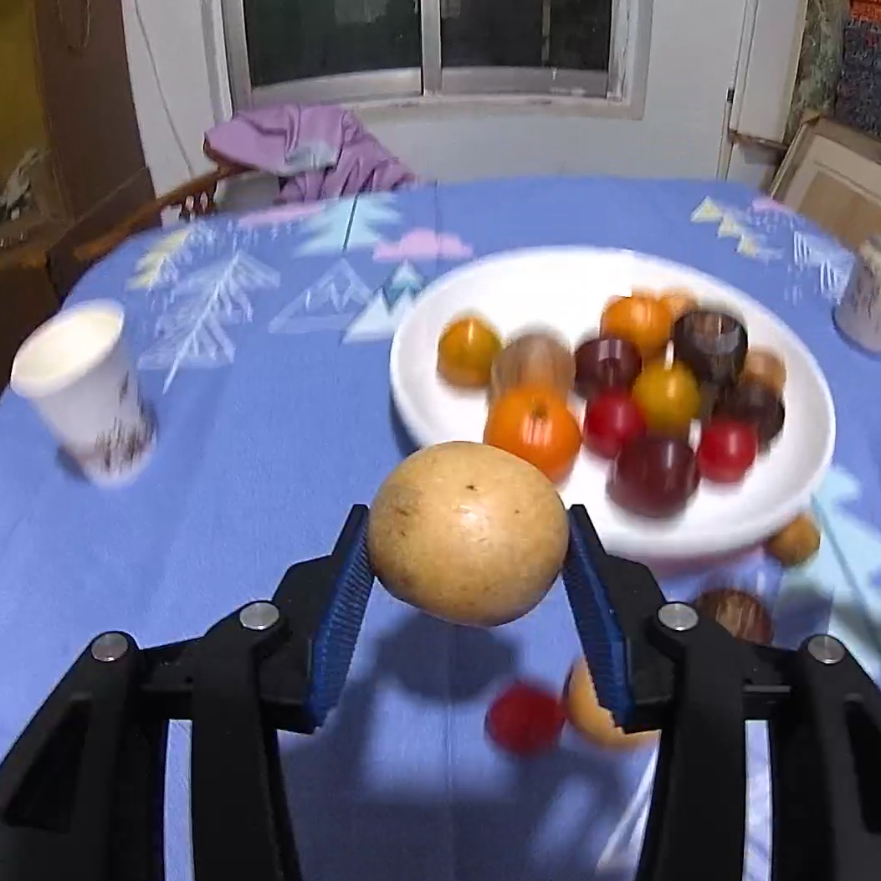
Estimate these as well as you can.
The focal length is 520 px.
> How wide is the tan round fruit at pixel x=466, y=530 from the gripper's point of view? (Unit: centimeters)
Just about 4.3 cm.
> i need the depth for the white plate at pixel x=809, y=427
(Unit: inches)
The camera is 9.5 in from the white plate at pixel x=809, y=427.
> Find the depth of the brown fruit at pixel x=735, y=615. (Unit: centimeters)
It's about 16.9 cm away.
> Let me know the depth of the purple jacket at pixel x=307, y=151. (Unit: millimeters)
Estimated at 942 mm.
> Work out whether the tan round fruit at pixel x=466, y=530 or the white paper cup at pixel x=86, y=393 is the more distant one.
Farther: the white paper cup
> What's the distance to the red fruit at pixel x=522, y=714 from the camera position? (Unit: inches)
Looks like 6.2 in.
